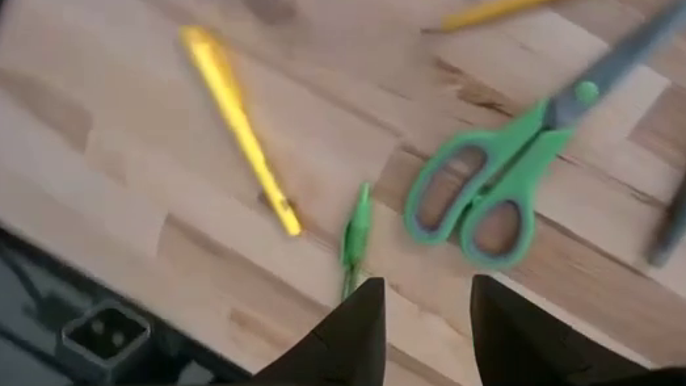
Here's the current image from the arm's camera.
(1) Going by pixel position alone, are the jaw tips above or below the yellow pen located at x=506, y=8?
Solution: below
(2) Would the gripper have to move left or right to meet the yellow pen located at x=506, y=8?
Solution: right
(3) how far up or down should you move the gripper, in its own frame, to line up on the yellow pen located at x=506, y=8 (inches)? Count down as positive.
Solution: -3.2
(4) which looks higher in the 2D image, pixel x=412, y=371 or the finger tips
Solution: the finger tips
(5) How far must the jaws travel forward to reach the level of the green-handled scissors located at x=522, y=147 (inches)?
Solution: 5.0
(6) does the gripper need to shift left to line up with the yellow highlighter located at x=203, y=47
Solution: yes
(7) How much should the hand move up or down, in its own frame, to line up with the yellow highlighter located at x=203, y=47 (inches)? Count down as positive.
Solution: -2.5
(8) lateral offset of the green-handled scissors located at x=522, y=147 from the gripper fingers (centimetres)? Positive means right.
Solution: 6.0
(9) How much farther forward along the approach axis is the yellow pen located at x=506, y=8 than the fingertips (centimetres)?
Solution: 13.4
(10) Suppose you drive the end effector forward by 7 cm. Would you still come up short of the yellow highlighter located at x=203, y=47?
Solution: yes
